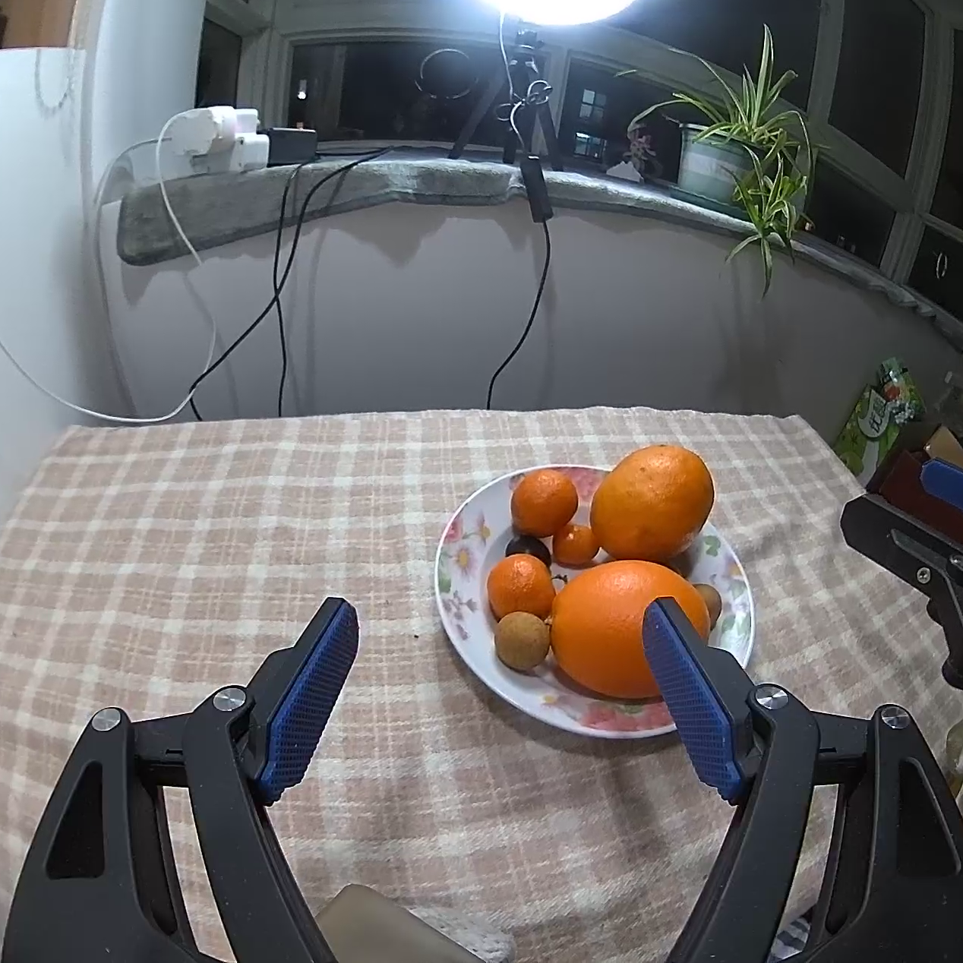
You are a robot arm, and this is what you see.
<question>Is the brown longan-like fruit located at column 522, row 641 too wide for the robot's fingers, which open to 0.01 m?</question>
<answer>Yes.</answer>
<question>the spot where the brown longan-like fruit located at column 522, row 641 is: what camera-relative move (left/right, up/down, forward/back) gets the floral plate located at column 460, row 583 there? Measure in meters.</question>
<answer>Right by 0.030 m, down by 0.018 m and back by 0.037 m.</answer>
